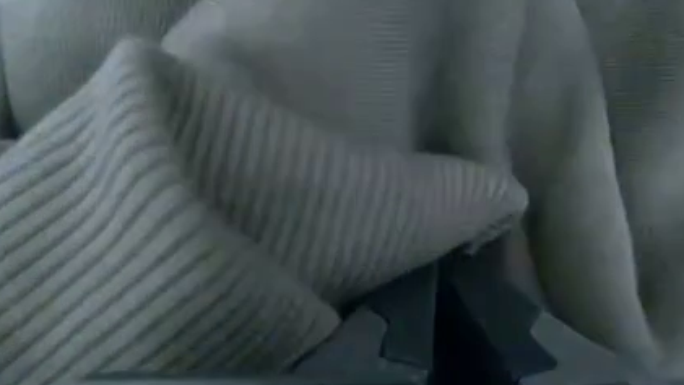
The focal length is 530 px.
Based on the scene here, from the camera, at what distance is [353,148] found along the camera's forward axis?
0.256 feet

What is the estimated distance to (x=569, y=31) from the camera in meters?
0.10

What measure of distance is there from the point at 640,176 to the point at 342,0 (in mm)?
72

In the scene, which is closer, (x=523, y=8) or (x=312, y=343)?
(x=312, y=343)

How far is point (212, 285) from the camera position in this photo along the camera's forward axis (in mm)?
65

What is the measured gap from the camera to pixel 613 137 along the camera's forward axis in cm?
10.7

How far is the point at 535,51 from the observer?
9.7 cm

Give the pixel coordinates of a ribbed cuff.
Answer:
[236,250]

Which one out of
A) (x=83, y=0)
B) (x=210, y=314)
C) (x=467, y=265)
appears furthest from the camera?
(x=83, y=0)

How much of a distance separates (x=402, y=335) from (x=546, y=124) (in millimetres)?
57

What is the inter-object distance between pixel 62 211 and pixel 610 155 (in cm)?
9.5

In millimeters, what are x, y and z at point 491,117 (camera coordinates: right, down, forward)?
(27, -14, 94)

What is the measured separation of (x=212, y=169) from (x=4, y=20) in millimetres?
77

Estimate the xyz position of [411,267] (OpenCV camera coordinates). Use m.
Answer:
(0.011, 0.012, 0.084)

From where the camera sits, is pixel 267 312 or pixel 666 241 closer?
pixel 267 312

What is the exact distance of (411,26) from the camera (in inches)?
3.55

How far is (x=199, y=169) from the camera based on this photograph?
0.07 metres

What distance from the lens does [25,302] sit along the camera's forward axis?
2.61 inches
